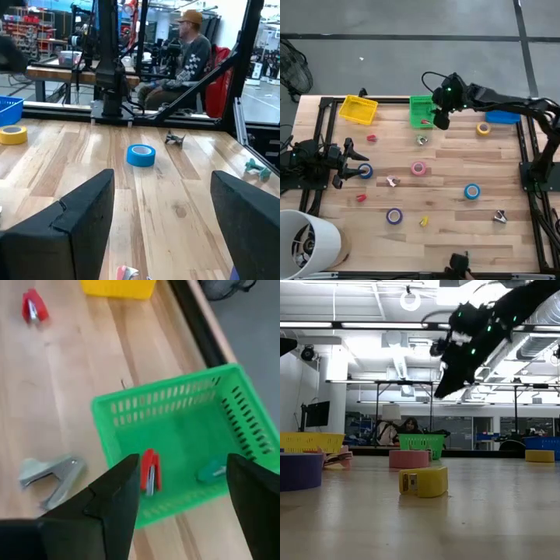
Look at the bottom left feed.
Q1. What is the Euclidean distance from the gripper fingertips to the red stapler at pixel (149, 471)? A rough figure will do. Tell me briefly.
A1. 134 mm.

Q2. How much must you move, and which ways, to put your fingers on the grey stapler remover at pixel (48, 470)? A rough figure will do. Reply in plain English.
A2. 114 mm left, 66 mm down and 99 mm forward in the hand's frame.

